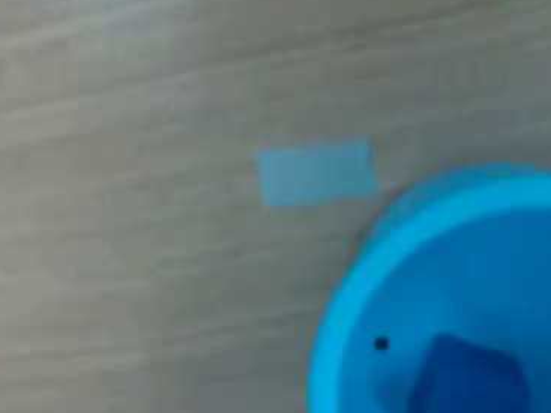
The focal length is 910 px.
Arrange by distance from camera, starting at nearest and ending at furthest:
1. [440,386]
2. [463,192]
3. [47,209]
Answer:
[463,192] → [440,386] → [47,209]

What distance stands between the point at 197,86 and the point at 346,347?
0.098m

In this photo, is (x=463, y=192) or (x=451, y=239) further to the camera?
(x=451, y=239)

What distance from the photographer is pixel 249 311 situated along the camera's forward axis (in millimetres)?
276

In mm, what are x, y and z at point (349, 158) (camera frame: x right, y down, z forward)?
(21, -14, 264)

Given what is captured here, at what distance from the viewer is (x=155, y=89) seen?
0.265 metres

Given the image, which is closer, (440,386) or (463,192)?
(463,192)

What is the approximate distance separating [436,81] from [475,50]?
13 millimetres

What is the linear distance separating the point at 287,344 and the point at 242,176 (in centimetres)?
5.3

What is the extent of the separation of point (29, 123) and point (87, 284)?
50mm

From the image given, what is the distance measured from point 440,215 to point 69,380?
14.6cm

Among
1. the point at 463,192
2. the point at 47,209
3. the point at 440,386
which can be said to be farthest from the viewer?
the point at 47,209

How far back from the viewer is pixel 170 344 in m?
0.280

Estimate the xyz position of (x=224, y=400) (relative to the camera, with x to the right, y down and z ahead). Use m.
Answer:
(-0.016, 0.060, 0.283)

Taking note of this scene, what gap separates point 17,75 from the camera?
26.7 cm

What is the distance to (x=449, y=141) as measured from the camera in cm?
26.1

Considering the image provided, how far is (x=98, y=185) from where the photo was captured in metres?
0.272

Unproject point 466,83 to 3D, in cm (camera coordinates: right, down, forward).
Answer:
(5.3, -3.4, 25.7)

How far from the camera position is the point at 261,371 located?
0.917ft

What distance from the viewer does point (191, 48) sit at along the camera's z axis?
0.858 ft

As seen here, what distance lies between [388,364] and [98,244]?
0.305ft

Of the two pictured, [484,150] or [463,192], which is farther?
[484,150]

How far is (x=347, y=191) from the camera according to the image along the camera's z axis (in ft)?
0.873
